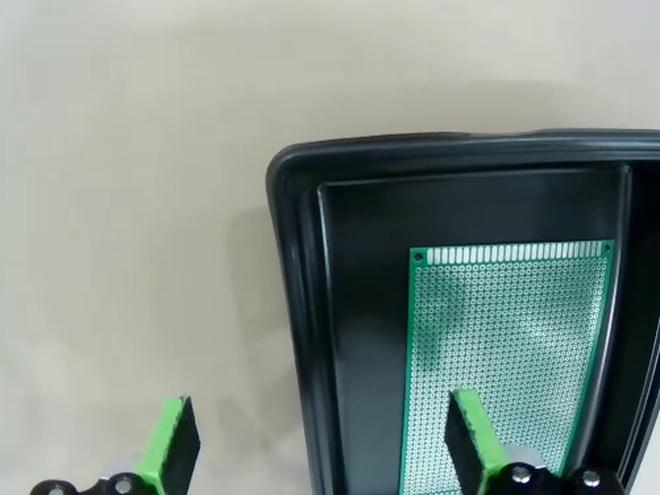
Question: Estimate the distance between the camera and the green circuit board @ (x=509, y=354). Measure in cm. Number only.
Answer: 17.0

Question: Which sits closer to the camera, the spot at pixel (x=210, y=186) or the spot at pixel (x=576, y=369), in this frame?
Answer: spot at pixel (x=210, y=186)

Question: Find the real distance, not the image one, between the green circuit board @ (x=509, y=354) and the spot at pixel (x=244, y=212). Measure in cm. Number only.
Answer: 11.0

Question: Find the depth of the spot at pixel (x=244, y=212). Measure in cm. Number only.
Answer: 15.2

Question: In the actual world, the spot at pixel (x=594, y=328) is how far from the spot at pixel (x=171, y=283) (cm)? Number only.
Answer: 16.2

Question: distance the spot at pixel (x=557, y=245) and the spot at pixel (x=539, y=296)
Measure in cm. Number only.
Answer: 2.0

Question: Please report the distance between the lens and the spot at pixel (x=557, y=245). Measure in cm. Number only.
Answer: 15.8

